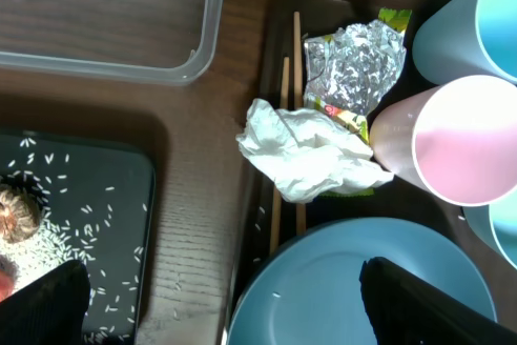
Input: If a level laser beam moves downward across the image from its top, which of the light blue cup seen at (491, 35) or the pink cup seen at (456, 135) does it cross first?
Output: the light blue cup
Input: If the camera had to face away from the light blue cup seen at (491, 35), which way would it rotate, right or left?
Output: left
Input: If the camera wanted to lean toward the light blue cup seen at (491, 35), which way would it lean, left or right?
Output: right
